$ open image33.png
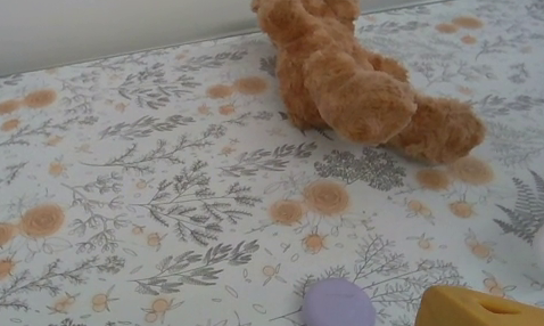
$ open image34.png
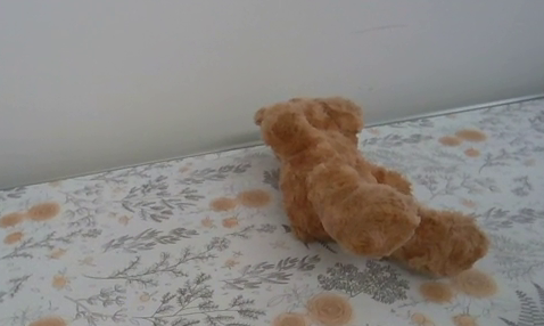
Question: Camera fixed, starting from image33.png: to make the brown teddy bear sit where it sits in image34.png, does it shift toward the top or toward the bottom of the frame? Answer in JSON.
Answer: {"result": "toward the bottom"}

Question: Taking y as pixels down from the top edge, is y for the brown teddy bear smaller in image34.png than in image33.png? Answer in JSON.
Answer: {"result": "no"}

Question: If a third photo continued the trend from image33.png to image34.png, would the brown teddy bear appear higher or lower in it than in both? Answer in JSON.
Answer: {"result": "lower"}

